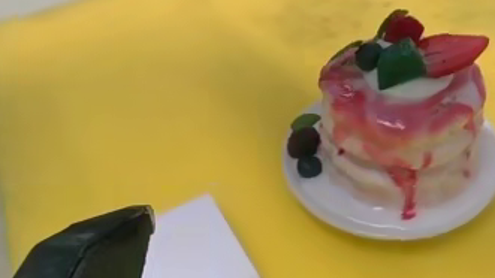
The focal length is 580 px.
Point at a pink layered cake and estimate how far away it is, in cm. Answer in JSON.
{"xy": [403, 93], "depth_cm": 26.6}
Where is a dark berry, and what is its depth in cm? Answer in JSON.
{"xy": [302, 139], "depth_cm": 31.6}
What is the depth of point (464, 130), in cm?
27.2
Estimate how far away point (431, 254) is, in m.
0.29
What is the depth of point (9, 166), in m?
0.35
